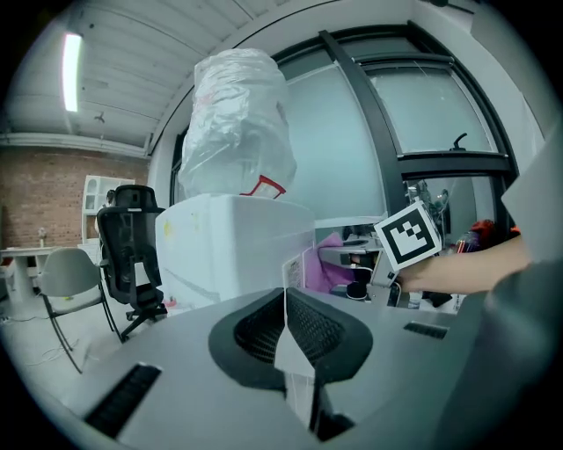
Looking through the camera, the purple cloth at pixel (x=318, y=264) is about 249 mm away.
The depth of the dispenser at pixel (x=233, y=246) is 111 mm.
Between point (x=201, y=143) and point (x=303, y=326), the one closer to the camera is point (x=303, y=326).
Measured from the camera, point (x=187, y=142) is 215 mm away.
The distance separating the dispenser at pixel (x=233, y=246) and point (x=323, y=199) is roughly 699 mm.
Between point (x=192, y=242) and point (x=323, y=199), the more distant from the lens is point (x=323, y=199).
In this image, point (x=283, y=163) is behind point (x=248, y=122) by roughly 78 mm.
